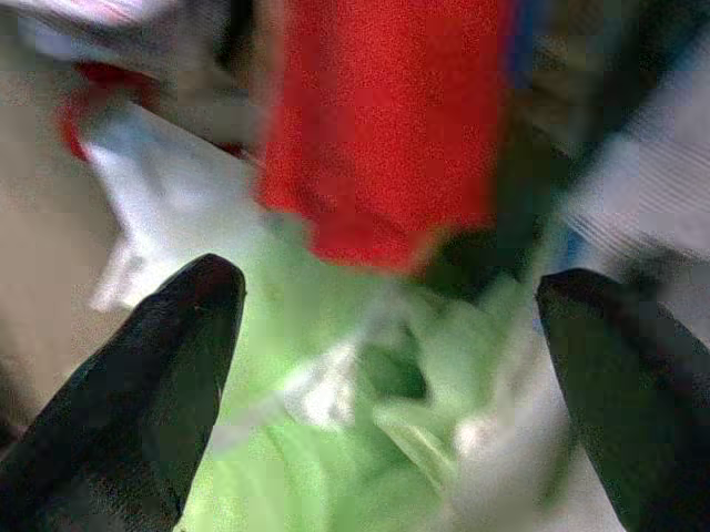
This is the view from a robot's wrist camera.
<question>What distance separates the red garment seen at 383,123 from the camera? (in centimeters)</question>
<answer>9.4</answer>
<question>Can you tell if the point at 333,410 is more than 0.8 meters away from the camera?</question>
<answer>no</answer>
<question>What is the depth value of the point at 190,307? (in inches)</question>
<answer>2.8</answer>
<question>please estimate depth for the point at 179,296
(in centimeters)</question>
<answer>7.4</answer>
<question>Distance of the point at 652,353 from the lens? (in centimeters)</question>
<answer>6.5</answer>
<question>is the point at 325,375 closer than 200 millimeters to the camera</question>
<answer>no</answer>
